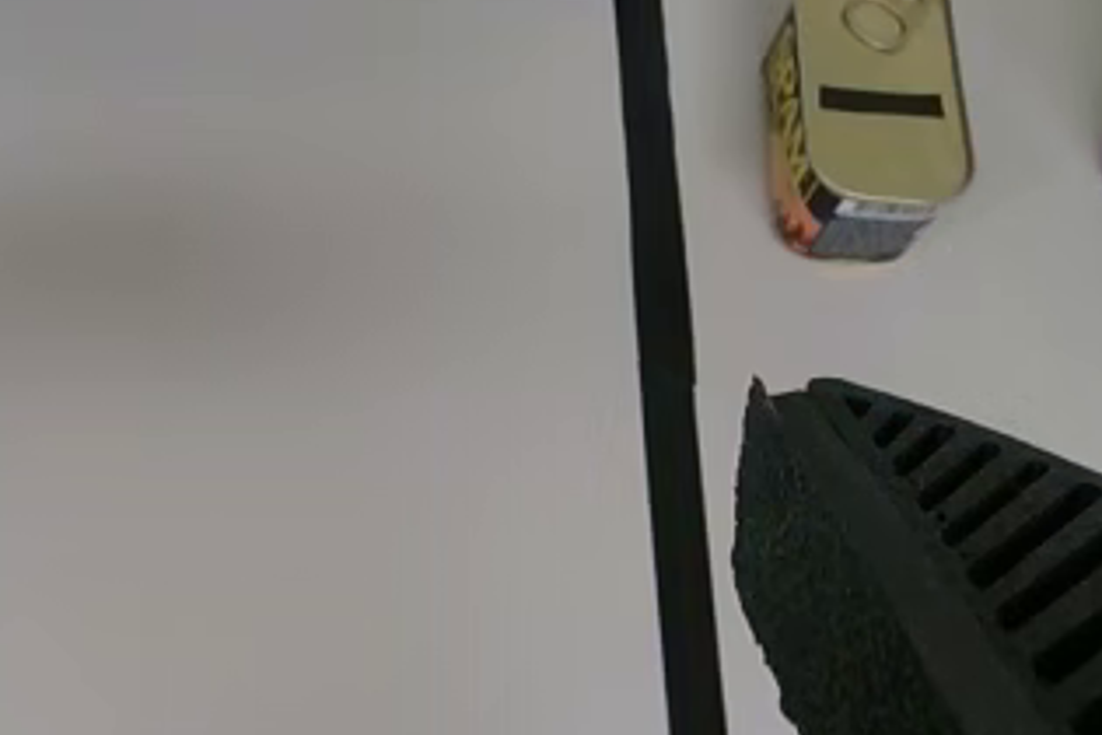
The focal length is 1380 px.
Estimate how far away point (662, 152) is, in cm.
51.4
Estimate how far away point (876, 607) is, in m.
0.087
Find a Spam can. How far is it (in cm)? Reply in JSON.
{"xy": [865, 82], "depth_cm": 47.3}
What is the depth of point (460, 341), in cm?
48.0
